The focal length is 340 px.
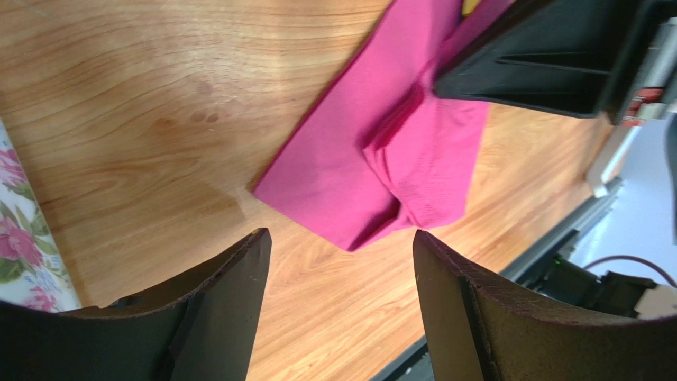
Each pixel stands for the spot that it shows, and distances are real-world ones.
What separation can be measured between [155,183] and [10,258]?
4.6cm

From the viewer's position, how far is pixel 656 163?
61.2 centimetres

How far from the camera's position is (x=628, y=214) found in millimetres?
688

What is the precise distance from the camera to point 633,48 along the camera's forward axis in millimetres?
141

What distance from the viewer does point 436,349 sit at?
111mm

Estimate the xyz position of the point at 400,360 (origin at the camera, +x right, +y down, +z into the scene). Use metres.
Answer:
(0.057, 0.166, 0.341)

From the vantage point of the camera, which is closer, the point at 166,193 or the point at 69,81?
the point at 69,81

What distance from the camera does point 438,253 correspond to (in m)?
0.113

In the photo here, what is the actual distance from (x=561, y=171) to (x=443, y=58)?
0.310 metres

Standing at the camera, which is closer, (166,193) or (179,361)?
(179,361)

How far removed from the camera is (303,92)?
0.151 m

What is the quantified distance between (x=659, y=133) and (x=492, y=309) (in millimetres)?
740

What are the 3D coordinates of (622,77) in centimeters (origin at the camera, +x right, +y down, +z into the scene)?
(12.2, -5.1, 14.8)

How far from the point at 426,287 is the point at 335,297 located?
0.380ft

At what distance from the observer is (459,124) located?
0.219m

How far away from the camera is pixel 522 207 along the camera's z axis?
0.382 metres

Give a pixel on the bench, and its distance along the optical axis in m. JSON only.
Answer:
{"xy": [135, 119], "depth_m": 0.115}

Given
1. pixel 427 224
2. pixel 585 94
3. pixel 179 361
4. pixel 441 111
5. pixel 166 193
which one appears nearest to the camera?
pixel 179 361
